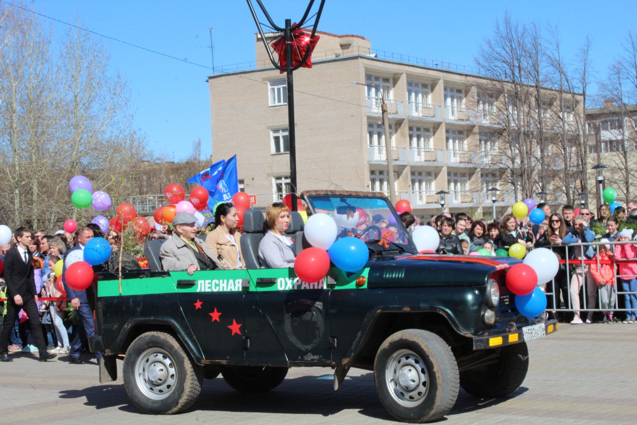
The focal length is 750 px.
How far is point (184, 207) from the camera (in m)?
11.262
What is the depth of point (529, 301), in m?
6.914
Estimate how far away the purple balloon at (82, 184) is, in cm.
1219.5
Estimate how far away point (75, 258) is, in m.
11.172
